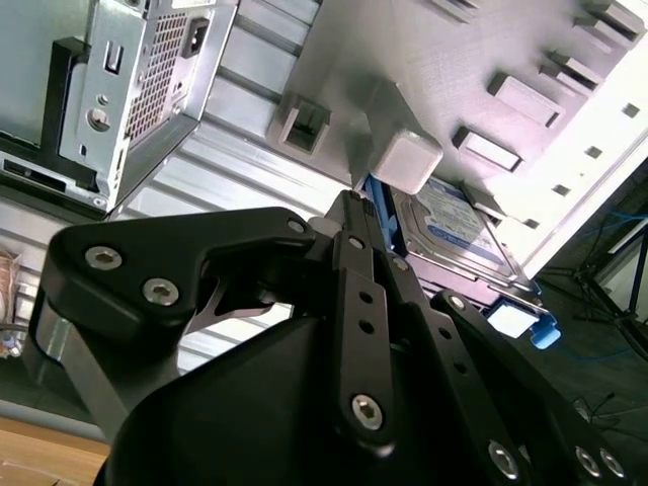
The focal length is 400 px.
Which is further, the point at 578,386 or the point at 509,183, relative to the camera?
the point at 578,386

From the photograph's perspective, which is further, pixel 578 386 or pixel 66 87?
pixel 578 386

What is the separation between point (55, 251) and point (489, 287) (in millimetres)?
213

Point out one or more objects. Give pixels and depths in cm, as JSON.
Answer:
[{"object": "disk", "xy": [456, 234], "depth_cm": 25.9}]

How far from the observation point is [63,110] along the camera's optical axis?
162mm

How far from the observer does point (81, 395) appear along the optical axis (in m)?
0.07

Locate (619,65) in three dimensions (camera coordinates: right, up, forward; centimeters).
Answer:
(22.7, 13.5, 30.4)

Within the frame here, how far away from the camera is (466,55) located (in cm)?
29.7

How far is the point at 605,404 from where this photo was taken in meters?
1.78

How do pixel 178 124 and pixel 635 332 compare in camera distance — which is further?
pixel 635 332

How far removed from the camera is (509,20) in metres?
0.28

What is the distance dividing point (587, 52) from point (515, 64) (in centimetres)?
5.2

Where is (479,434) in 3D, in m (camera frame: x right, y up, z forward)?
(0.027, -0.033, 0.068)

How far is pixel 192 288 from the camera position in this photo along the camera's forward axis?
78mm

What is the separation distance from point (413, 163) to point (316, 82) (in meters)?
0.15

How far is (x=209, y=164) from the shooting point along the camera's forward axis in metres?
0.35

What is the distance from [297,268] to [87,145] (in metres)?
0.12

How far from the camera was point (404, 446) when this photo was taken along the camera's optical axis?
0.07 m
